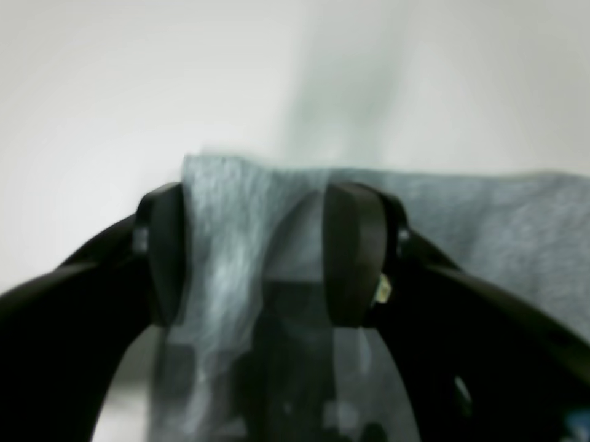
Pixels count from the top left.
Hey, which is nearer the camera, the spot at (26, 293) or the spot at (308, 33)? The spot at (26, 293).
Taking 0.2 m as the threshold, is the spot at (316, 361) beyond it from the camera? Nope.
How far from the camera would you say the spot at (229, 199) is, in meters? Roughly 0.110 m.
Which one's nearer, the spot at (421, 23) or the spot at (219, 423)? The spot at (219, 423).
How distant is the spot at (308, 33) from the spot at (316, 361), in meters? Roughly 0.126 m.
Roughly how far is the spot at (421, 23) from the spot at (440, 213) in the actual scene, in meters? Roughly 0.082 m.
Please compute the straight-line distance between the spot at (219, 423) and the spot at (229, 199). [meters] Roughly 0.077 m.
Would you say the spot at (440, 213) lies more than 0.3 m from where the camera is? Nope.
